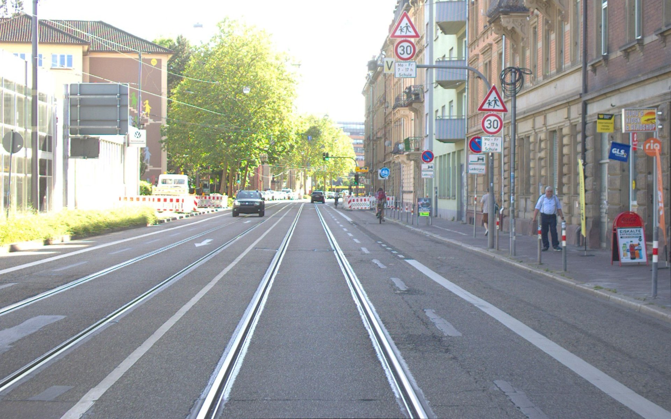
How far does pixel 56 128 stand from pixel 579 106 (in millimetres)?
30935

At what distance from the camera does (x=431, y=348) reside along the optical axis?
1172cm

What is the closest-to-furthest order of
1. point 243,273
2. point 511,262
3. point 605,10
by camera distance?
point 243,273 < point 511,262 < point 605,10

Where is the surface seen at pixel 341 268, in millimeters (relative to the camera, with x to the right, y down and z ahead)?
(170, 1249, 23708)

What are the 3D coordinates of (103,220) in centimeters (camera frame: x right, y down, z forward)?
(-792, 52, 4140)

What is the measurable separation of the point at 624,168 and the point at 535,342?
1747 centimetres

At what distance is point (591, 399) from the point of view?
9.06m

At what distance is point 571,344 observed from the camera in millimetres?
12474

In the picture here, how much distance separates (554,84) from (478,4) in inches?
741

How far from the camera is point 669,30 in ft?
83.6

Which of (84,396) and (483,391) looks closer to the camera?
(84,396)

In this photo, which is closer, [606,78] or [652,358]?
[652,358]

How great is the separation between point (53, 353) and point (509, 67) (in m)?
38.1

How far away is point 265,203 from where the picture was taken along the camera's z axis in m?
71.3

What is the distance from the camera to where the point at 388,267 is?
962 inches

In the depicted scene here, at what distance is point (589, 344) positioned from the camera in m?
12.6

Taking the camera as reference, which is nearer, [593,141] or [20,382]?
[20,382]

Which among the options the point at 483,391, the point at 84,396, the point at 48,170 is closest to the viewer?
the point at 84,396

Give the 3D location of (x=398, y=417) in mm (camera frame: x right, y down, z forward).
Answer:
(448, 1434, 8147)

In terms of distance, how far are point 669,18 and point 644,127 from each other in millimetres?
2539

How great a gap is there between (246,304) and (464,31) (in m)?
45.8

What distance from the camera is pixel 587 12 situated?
112 feet

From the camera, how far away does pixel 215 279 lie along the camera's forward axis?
65.3ft
